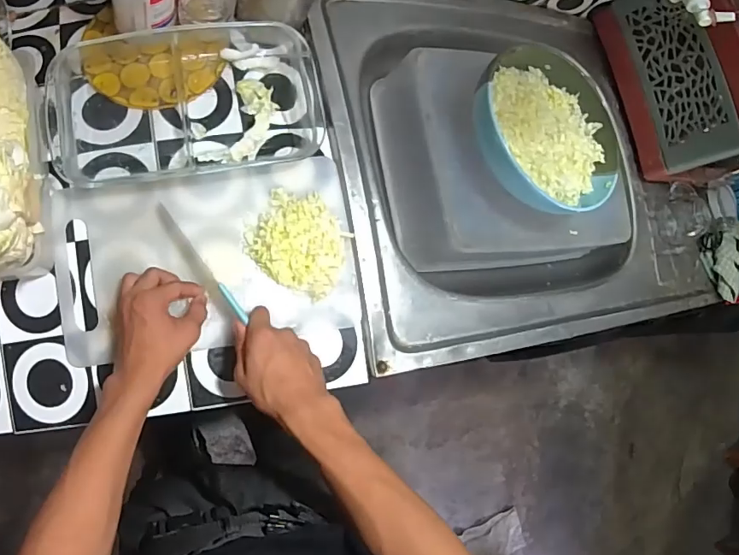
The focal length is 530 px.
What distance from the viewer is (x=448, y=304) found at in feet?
2.075

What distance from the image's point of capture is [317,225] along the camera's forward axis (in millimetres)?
566

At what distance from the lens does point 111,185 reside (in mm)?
514

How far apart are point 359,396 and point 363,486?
1.100 meters

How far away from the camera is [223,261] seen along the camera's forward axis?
1.799ft

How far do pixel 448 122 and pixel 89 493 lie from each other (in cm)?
56.2

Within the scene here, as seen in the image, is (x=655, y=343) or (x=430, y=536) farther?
(x=655, y=343)

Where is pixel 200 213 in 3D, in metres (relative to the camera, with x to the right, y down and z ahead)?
(-0.179, -0.071, 0.546)

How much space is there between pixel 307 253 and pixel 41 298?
29.1cm

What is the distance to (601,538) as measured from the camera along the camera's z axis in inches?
65.37

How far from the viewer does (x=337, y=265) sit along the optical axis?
22.59 inches

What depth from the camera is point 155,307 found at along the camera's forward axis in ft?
1.499

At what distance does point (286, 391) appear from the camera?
0.464 m

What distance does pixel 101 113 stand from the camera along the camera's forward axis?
51.7cm

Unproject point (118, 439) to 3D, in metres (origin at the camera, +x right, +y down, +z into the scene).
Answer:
(-0.202, 0.133, 0.381)

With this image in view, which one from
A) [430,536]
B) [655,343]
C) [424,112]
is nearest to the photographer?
[430,536]

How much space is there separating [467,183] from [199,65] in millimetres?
344

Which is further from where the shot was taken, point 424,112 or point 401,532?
point 424,112

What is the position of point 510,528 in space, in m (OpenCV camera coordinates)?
(0.500, 0.770, 1.526)

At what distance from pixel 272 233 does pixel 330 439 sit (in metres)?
0.230

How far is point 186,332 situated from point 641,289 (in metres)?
0.681

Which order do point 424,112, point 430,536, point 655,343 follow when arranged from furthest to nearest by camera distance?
point 655,343 → point 424,112 → point 430,536
